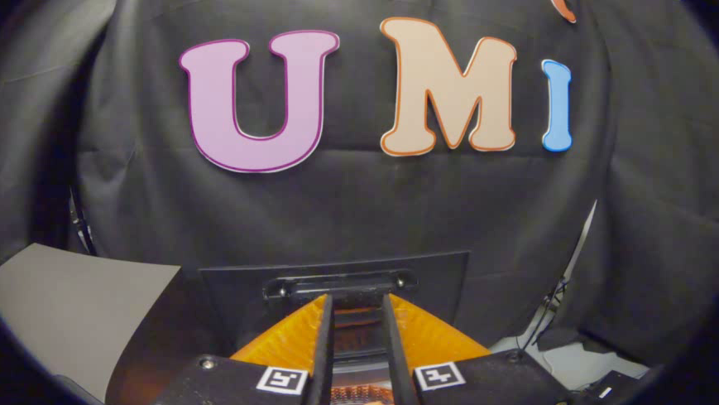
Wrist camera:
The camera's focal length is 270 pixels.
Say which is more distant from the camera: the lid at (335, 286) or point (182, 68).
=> point (182, 68)
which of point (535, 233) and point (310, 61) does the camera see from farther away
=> point (535, 233)
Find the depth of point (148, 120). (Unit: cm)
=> 42.0
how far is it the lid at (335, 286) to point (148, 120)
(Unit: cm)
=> 53.3
